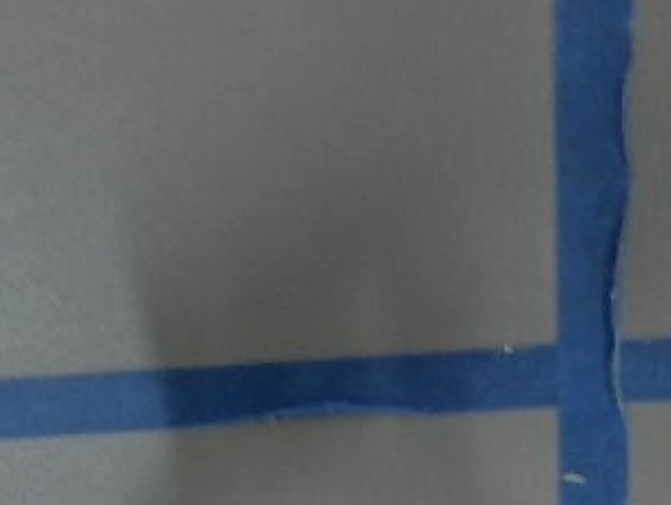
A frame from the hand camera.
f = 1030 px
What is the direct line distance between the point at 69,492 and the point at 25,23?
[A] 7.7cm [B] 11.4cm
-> A
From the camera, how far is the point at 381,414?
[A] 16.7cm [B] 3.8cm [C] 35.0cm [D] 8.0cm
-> A
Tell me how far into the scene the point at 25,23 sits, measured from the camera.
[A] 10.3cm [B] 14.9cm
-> B
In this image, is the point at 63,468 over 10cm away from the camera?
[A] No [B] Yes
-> B
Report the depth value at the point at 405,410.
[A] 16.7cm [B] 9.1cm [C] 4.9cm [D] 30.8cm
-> A
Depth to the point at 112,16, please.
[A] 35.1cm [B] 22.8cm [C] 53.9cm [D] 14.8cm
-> D
